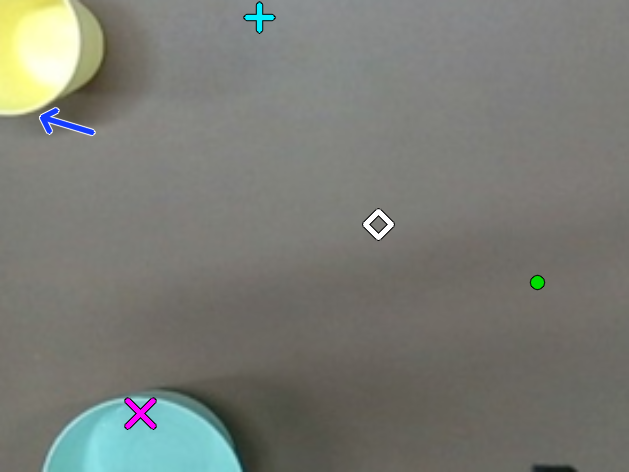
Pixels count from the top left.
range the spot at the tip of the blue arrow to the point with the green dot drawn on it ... 31.7 cm
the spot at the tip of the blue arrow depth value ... 54.8 cm
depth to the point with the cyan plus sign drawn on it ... 52.8 cm
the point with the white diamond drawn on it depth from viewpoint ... 55.2 cm
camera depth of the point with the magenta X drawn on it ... 58.3 cm
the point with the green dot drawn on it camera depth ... 55.4 cm
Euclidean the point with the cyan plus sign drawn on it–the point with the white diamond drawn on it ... 14.4 cm
